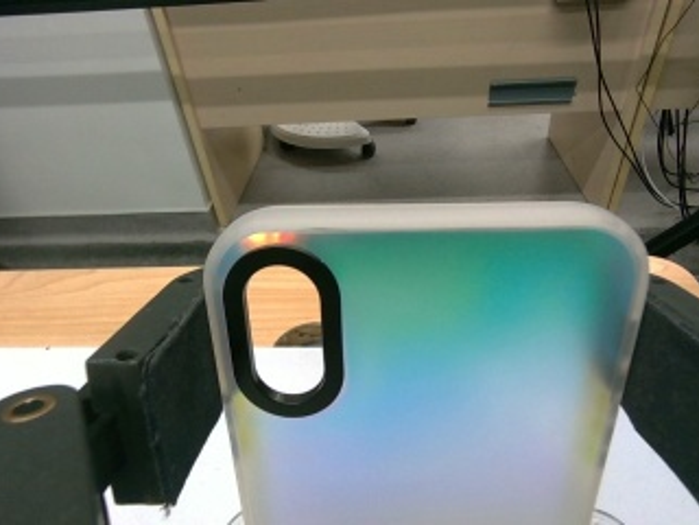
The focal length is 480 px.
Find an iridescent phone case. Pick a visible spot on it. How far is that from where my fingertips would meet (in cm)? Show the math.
Where the fingertips would meet: pixel (409, 289), depth: about 11.2 cm
Iridescent phone case: pixel (448, 427), depth: about 7.8 cm
Ahead = object depth - fingertip depth = 7.8 - 11.2 = -3.4 cm
Right of the fingertips: about 0.4 cm
Down from the fingertips: about 2.1 cm
Straight-line distance = sqrt(ahead^2 + right^2 + down^2) = sqrt((-3.4)^2 + 0.4^2 + 2.1^2) = 4.0 cm
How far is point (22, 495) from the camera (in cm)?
4.6
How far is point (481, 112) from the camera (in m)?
1.246
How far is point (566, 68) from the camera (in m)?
1.158
